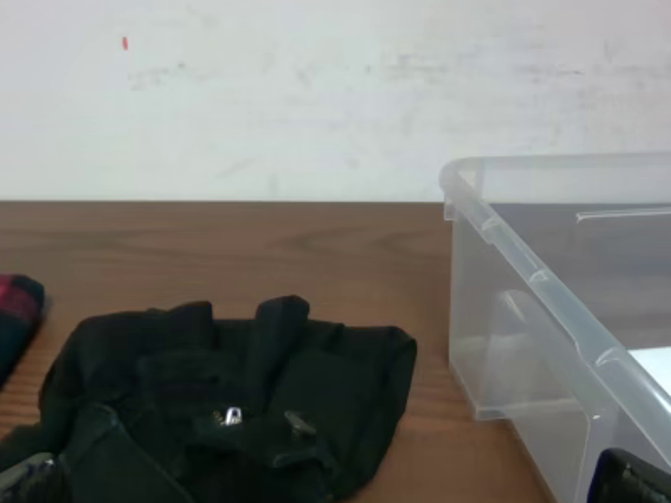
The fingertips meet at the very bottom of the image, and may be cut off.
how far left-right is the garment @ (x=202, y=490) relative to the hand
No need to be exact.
left: 4 centimetres
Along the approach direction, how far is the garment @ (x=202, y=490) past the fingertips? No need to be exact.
8 centimetres
